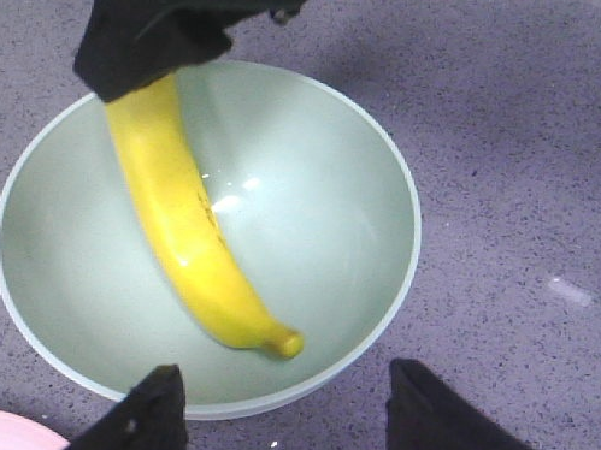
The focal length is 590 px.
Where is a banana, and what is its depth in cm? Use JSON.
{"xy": [168, 191], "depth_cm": 30.2}
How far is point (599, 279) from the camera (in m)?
0.374
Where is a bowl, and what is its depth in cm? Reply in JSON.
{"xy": [312, 190], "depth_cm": 35.5}
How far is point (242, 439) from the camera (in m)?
0.315
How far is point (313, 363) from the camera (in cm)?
28.8
